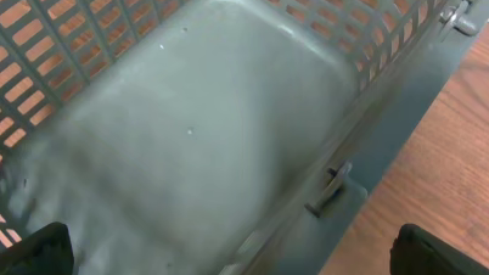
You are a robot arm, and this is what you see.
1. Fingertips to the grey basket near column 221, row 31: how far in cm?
40.9 centimetres
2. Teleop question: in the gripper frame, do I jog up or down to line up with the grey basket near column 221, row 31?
down
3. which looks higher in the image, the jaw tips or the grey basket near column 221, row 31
the grey basket near column 221, row 31
